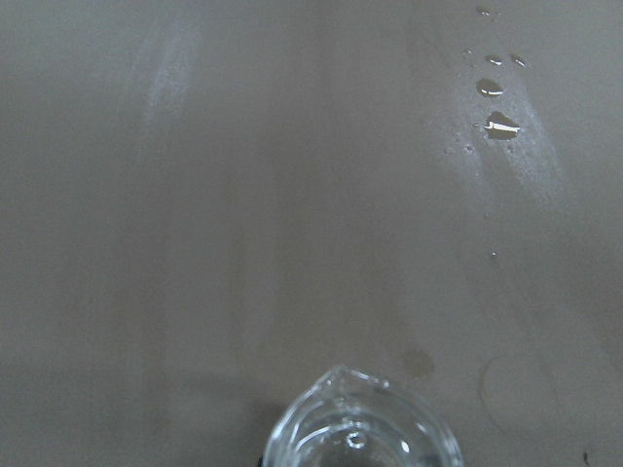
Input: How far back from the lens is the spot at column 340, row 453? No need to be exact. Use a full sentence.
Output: In camera coordinates, the spot at column 340, row 453 has a depth of 16 cm.
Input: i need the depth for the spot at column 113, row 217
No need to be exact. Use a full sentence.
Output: From where the picture was taken, the spot at column 113, row 217 is about 22 cm away.
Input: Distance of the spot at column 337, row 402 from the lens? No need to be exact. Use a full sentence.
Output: The spot at column 337, row 402 has a depth from the camera of 17 cm.
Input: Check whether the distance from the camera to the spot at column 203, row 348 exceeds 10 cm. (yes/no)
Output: yes
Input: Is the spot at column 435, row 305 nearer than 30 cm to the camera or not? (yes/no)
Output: yes
